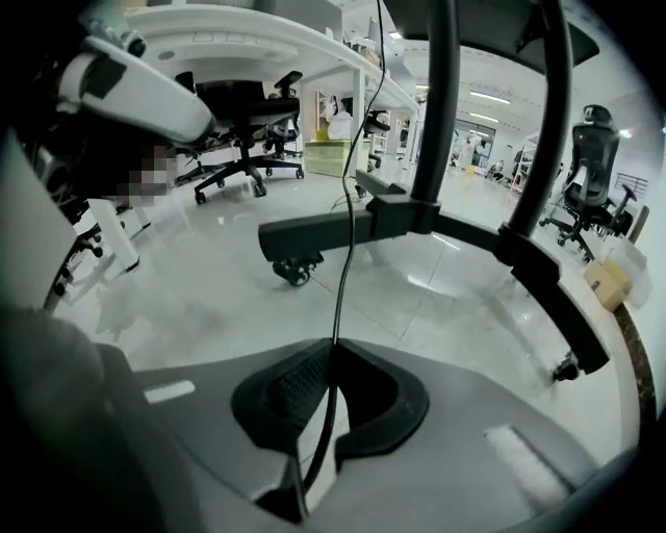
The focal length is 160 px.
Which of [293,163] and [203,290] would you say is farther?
[293,163]

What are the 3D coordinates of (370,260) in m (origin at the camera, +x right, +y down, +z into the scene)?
(0.072, -0.005, 0.322)

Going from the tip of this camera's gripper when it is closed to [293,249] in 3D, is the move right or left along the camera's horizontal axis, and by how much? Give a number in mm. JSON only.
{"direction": "left", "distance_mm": 49}

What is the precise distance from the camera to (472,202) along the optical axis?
2.797ft

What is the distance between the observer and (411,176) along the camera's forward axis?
1242 mm

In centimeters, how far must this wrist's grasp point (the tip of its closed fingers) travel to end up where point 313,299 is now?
14.1

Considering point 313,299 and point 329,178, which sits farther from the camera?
point 329,178

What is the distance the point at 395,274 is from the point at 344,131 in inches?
37.50

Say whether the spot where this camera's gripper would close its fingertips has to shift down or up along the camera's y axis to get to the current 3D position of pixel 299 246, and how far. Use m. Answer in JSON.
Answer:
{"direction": "up", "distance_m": 0.076}

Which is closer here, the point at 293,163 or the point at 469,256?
the point at 469,256

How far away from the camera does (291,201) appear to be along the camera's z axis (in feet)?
1.951

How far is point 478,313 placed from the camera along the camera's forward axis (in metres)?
0.217

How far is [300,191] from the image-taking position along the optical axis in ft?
2.324

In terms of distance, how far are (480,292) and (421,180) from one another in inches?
9.95

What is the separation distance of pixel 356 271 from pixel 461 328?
0.683 feet

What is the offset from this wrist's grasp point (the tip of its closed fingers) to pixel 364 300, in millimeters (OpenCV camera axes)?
(53, 7, 141)

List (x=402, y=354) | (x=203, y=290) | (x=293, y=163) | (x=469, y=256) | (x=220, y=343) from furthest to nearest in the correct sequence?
(x=293, y=163), (x=469, y=256), (x=203, y=290), (x=220, y=343), (x=402, y=354)

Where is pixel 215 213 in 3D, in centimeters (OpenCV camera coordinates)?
(-47.6, -19.6, 51.7)

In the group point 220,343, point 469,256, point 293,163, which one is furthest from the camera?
point 293,163

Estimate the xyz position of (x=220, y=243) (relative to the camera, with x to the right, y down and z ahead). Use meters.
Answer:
(-0.312, -0.054, 0.363)

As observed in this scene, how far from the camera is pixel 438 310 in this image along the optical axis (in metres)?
0.229

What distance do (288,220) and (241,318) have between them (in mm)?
162

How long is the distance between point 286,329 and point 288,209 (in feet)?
1.439

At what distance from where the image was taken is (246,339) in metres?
0.186

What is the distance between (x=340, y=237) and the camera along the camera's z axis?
0.737 feet

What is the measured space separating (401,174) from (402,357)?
5.189 ft

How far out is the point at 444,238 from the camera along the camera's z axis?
16.00 inches
